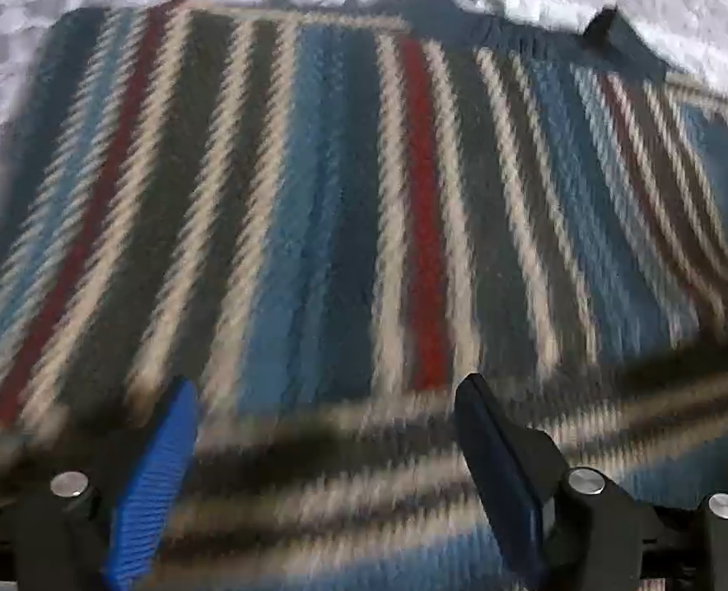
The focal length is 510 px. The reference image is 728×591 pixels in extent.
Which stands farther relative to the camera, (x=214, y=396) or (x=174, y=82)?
(x=174, y=82)

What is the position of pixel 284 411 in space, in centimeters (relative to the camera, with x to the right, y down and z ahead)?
(-2.3, 3.5, 14.7)

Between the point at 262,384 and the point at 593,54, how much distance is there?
26.8 centimetres

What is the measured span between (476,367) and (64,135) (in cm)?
16.3

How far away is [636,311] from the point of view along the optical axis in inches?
7.10

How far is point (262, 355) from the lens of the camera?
145mm

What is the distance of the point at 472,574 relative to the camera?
14.4 cm

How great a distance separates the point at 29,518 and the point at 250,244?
10.9cm

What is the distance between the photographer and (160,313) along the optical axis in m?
0.14

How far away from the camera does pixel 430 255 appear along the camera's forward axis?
166mm

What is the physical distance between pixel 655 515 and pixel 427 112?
0.16m

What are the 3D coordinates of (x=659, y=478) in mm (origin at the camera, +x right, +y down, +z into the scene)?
(119, 76, 170)

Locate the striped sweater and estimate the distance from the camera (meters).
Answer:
(328, 187), 0.167 meters

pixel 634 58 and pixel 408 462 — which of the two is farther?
pixel 634 58

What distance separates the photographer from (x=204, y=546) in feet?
0.42

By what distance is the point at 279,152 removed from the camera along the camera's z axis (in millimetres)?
169

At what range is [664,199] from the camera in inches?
8.24
